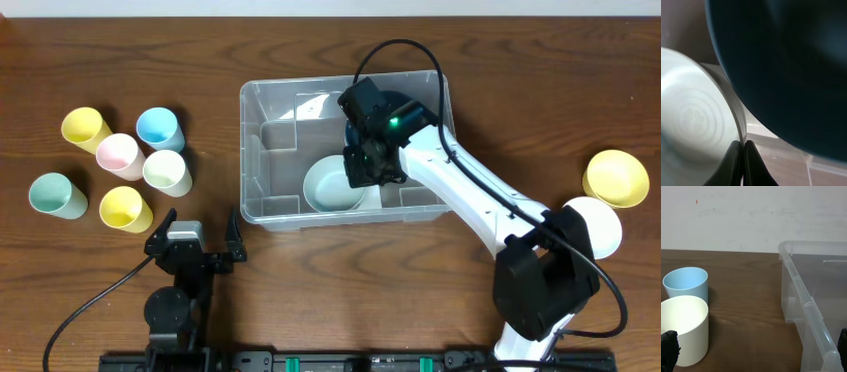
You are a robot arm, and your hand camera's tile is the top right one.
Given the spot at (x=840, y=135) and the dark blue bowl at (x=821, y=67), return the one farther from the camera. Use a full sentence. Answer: Of the spot at (x=840, y=135) and the dark blue bowl at (x=821, y=67), the one farther from the camera is the dark blue bowl at (x=821, y=67).
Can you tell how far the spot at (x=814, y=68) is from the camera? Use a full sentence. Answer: The spot at (x=814, y=68) appears at a camera distance of 15.2 cm.
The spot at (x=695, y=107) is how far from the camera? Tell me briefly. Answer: The depth of the spot at (x=695, y=107) is 13.5 cm.
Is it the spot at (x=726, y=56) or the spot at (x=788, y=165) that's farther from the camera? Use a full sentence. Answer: When the spot at (x=726, y=56) and the spot at (x=788, y=165) are compared by camera distance, the farther is the spot at (x=788, y=165).
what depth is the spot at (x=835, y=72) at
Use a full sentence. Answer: As far as I can tell, the spot at (x=835, y=72) is 15.1 cm from the camera.
